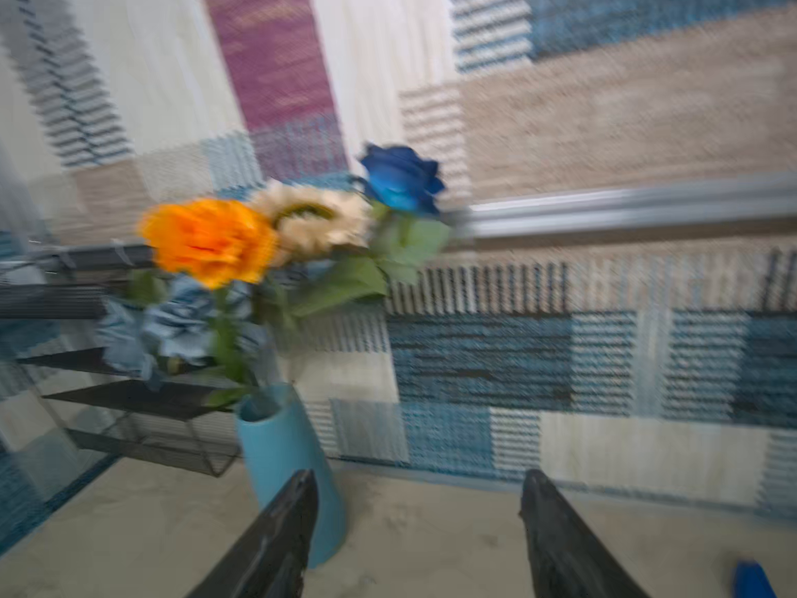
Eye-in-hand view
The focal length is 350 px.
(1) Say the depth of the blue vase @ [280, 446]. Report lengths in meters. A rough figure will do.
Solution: Roughly 0.39 m from the viewpoint.
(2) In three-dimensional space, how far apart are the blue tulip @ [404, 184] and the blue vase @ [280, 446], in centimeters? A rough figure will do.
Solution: Approximately 30 cm.
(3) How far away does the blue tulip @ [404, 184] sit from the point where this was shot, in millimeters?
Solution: Maybe 264 mm.
